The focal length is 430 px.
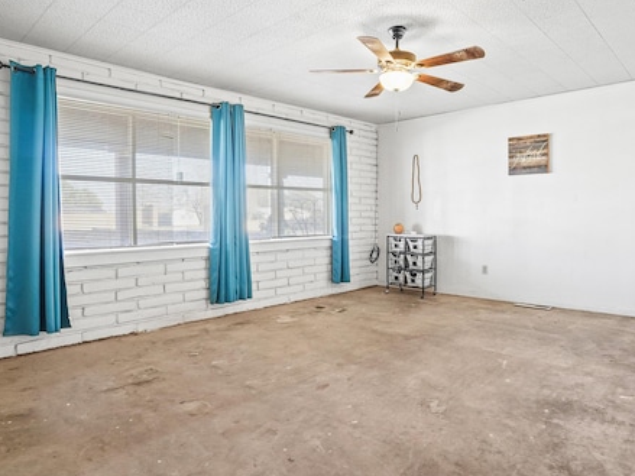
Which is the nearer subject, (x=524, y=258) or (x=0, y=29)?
(x=0, y=29)

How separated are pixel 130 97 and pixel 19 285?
2.08 metres

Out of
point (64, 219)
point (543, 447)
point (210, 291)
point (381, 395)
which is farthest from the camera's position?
point (210, 291)

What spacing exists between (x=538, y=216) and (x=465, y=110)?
1.87 m

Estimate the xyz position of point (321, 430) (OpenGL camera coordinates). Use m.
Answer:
(0.03, -1.09, -2.47)

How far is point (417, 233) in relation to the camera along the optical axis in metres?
6.81

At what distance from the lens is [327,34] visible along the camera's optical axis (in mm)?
3549

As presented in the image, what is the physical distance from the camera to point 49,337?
4019mm

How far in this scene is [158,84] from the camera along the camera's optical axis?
4.72 m

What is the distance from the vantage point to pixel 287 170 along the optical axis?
20.0 feet

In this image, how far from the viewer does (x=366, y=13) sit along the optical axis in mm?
3171

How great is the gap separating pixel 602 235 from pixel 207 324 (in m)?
4.81

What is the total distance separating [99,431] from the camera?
2509 mm

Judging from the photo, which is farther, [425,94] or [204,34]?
[425,94]

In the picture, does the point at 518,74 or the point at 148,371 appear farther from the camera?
the point at 518,74

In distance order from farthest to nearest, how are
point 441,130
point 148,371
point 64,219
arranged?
point 441,130
point 64,219
point 148,371

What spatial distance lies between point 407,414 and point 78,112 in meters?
3.98

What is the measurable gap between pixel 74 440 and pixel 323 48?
345 cm

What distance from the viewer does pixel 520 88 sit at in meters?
5.18

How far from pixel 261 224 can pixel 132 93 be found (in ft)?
7.19

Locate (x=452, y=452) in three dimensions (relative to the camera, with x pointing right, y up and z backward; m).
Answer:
(0.69, -1.10, -2.21)

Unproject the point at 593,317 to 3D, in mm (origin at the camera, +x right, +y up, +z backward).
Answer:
(3223, -925, -4950)

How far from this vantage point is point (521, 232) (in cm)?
582
